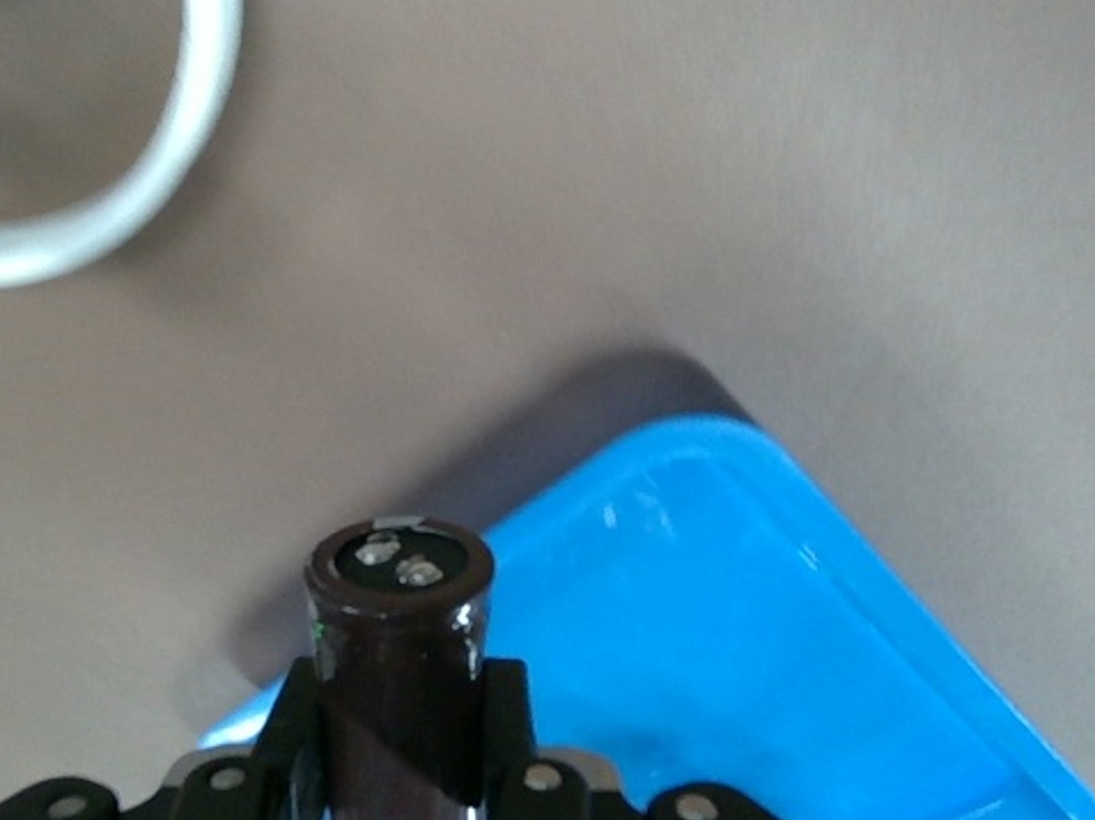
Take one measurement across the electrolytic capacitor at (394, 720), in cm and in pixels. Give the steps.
True size ≈ 2.3 cm
Endpoints: (327, 720), (478, 720)
Size in pixels = 478 − 327 = 151 px
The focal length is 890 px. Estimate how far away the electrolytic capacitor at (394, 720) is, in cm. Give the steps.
Depth = focal length × true size ÷ size in pixels = 890 × 2.3 ÷ 151 = 13.6 cm
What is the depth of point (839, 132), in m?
0.249
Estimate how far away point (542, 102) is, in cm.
24.3
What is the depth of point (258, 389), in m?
0.289
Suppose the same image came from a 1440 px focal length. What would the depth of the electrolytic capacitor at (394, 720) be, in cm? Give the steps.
Depth = focal length × true size ÷ size in pixels = 1440 × 2.3 ÷ 151 = 21.9 cm
